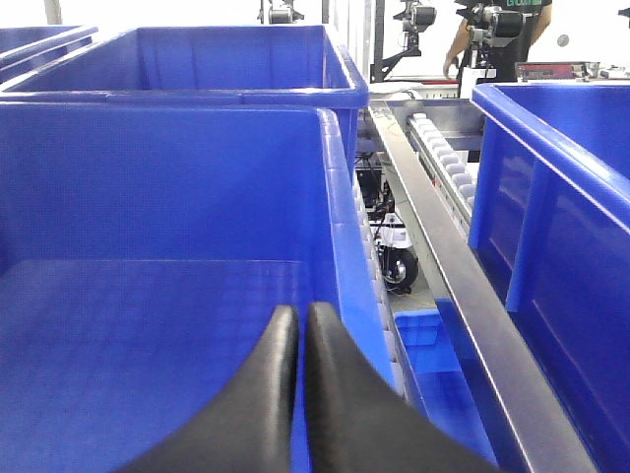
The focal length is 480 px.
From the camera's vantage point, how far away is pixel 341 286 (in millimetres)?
203

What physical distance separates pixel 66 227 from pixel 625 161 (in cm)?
54.5

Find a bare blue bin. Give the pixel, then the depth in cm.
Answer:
(148, 197), 45.1 cm

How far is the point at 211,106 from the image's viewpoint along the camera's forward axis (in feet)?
1.371

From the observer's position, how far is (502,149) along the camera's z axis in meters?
0.417

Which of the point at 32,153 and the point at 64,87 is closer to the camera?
the point at 32,153

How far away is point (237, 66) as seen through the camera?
87.4 cm

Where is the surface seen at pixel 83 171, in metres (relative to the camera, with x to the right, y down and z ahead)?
(-0.198, -0.038, 0.439)

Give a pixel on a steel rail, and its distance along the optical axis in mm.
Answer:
(463, 296), 395 mm

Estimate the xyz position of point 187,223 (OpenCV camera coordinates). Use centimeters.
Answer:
(-11.1, 0.8, 46.4)

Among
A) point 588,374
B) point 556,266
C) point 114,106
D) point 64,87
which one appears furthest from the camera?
point 64,87

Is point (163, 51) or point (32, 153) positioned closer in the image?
point (32, 153)

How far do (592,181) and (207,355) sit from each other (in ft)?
0.933

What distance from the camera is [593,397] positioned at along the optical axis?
0.306m

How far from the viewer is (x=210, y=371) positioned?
14.11 inches

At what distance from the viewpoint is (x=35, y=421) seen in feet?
1.056

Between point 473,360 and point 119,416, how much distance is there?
0.243 m

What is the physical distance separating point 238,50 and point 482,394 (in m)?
0.720

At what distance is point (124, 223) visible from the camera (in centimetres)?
46.3
